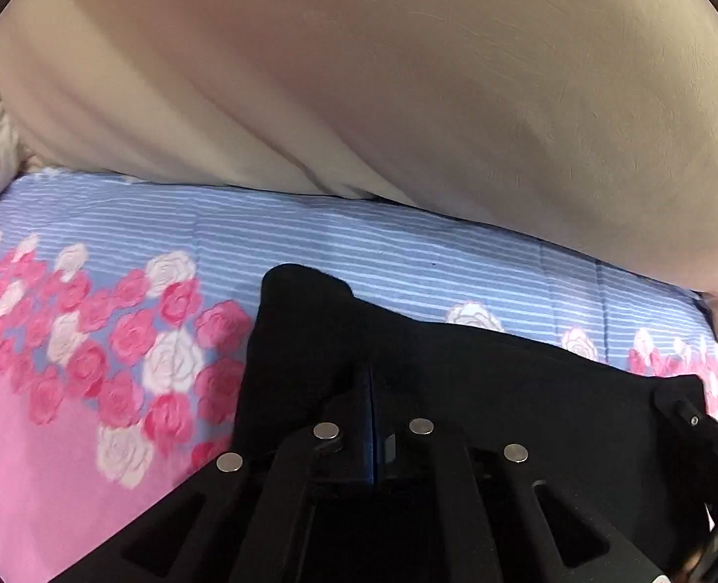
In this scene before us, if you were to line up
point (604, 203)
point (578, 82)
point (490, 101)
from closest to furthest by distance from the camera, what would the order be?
point (578, 82)
point (490, 101)
point (604, 203)

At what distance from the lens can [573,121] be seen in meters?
0.09

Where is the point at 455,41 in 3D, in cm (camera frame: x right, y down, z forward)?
(3.5, -9.0, 7.9)

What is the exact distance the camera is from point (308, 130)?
155 millimetres

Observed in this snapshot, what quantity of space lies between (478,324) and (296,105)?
16.8cm

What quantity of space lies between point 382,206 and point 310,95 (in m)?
0.12

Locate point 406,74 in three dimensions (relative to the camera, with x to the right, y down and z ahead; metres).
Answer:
(0.019, -0.088, 0.101)

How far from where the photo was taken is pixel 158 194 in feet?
0.70

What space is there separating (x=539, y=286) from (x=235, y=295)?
21.7cm

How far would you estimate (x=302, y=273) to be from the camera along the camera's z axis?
165 millimetres

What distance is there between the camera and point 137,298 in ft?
0.51

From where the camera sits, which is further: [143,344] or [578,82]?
[143,344]

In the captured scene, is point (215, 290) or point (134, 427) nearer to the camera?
point (134, 427)

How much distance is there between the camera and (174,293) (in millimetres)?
164

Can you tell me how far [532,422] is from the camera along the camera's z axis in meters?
0.12

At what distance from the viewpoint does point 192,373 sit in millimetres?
137

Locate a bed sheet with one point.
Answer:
(86,454)

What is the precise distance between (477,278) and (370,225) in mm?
86
